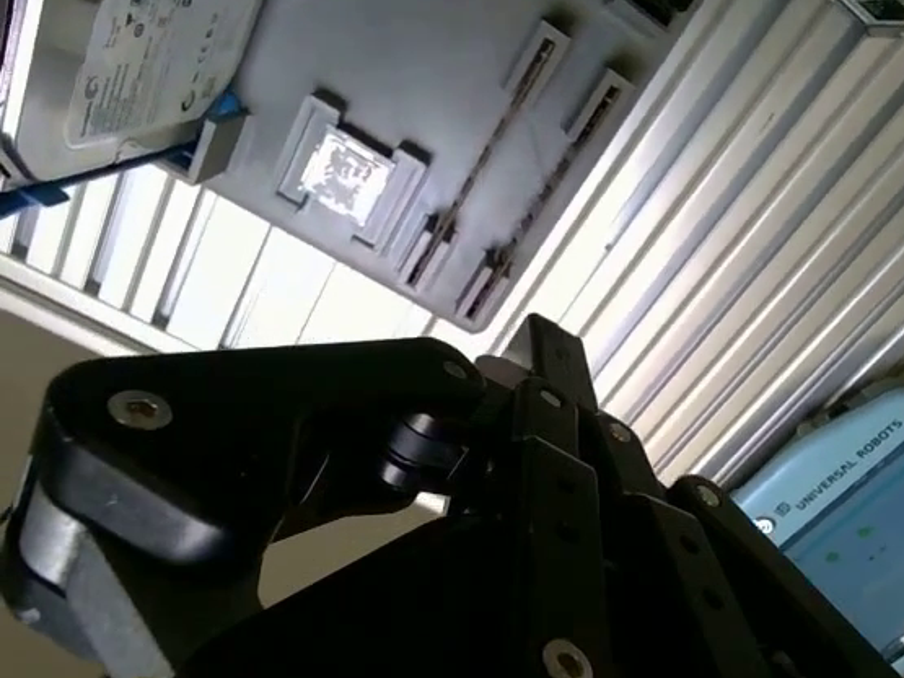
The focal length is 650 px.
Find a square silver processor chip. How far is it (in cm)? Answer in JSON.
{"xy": [346, 173], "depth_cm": 31.9}
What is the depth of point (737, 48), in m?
0.308
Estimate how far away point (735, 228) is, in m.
0.351
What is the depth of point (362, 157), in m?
0.316
